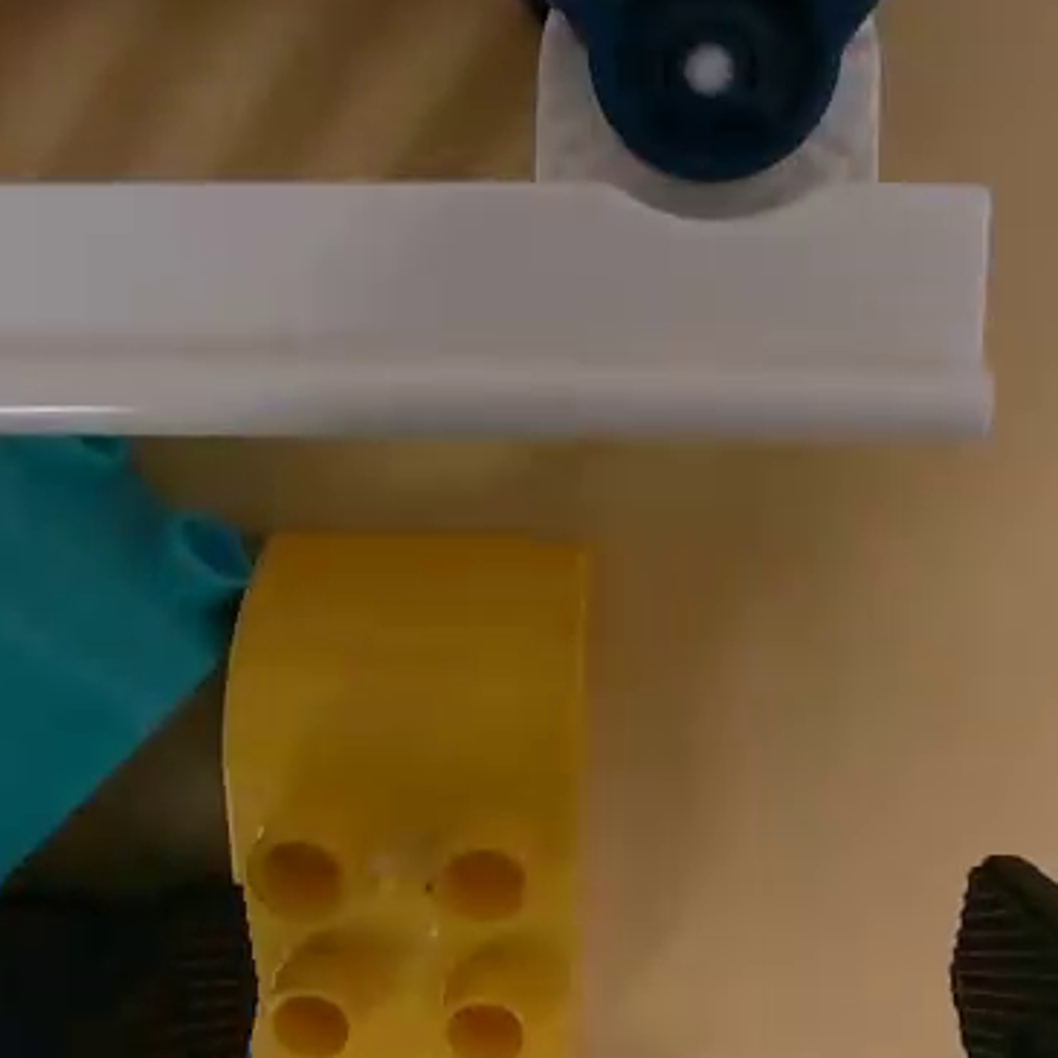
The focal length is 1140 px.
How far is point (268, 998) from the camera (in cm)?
10.4
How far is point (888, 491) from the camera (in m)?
0.111
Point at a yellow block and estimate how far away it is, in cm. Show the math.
Position in the image: (407, 668)
Edges: (229, 810), (577, 824)
Span in the image = √((577 - 229)² + (824 - 810)²) = 348 px
True span ≈ 3.1 cm
Distance = focal length × true span / span in the image = 1140 × 3.1 / 348 = 10.2 cm
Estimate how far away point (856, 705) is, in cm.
11.8
